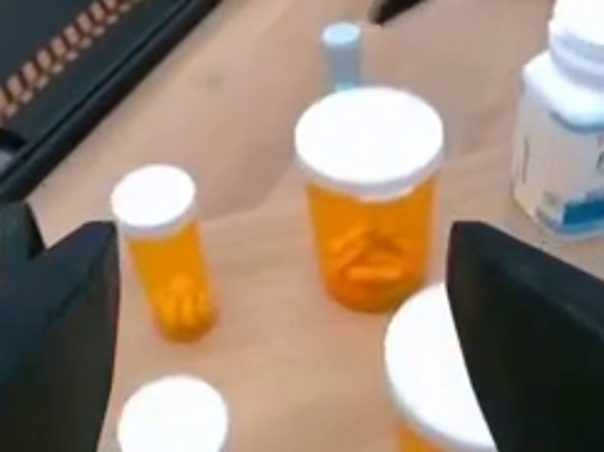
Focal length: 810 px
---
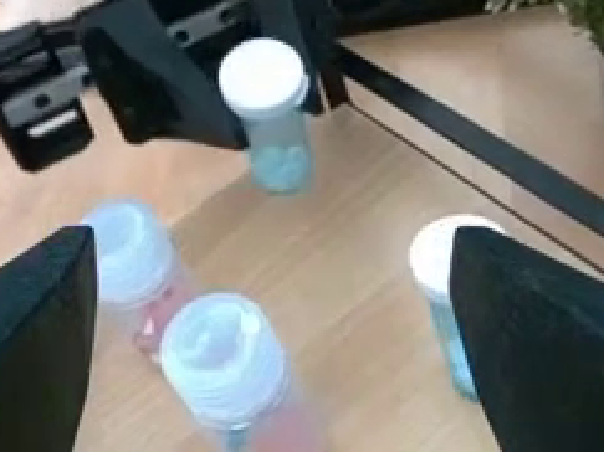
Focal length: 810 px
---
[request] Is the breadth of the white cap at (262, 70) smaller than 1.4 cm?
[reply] nope
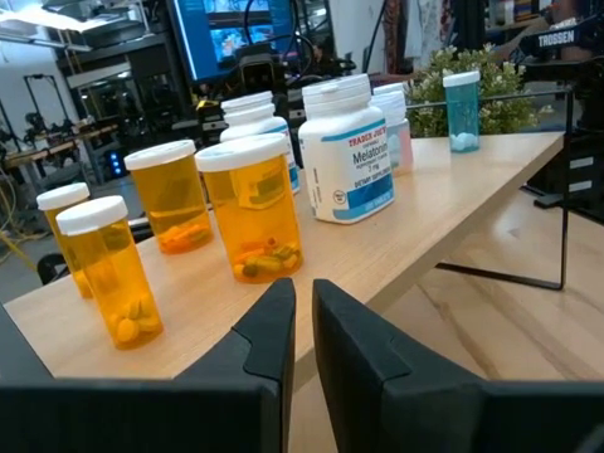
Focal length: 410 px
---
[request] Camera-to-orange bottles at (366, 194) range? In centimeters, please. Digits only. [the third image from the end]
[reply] 23.7
